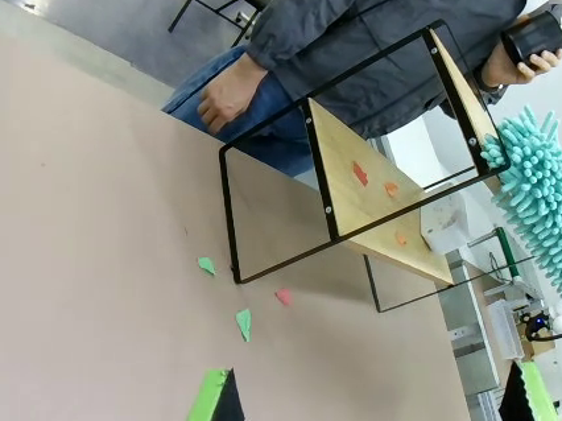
Pixel [441, 407] is at a depth of 96.6 cm.
Depth-wise, pixel [149, 79] exceeds pixel [220, 153] by 156.8 cm.
Measured from the camera, pixel [62, 321] is 39.1 cm away.
A string stretched from pixel [62, 321] to pixel [509, 276] would measure 232.2 cm.
Out of pixel [86, 37] and pixel [355, 104], closest to the camera is pixel [355, 104].
Pixel [509, 276] has a depth from the camera of 224.9 cm.
